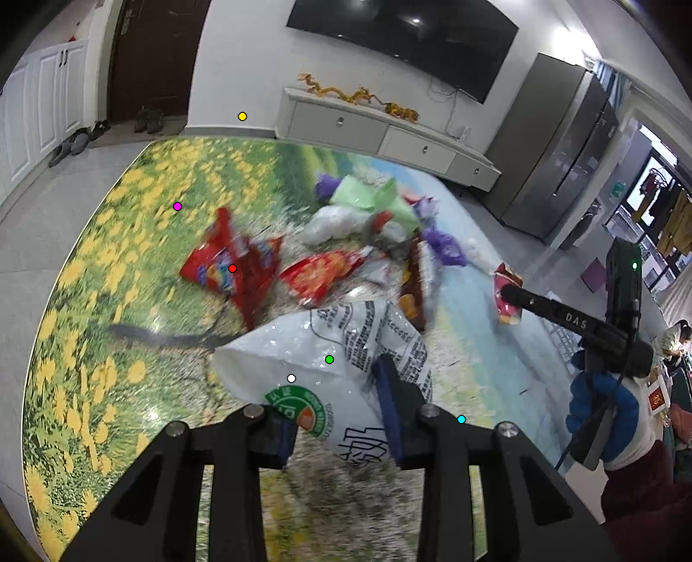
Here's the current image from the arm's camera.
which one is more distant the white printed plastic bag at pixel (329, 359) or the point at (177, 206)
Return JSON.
{"value": "point at (177, 206)"}
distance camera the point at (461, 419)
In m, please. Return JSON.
{"value_m": 0.180}
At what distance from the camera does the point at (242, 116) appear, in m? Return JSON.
{"value_m": 1.359}
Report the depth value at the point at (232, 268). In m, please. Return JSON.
{"value_m": 0.152}
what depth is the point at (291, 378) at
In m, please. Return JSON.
{"value_m": 0.085}
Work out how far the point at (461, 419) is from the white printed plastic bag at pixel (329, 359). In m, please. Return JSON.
{"value_m": 0.155}
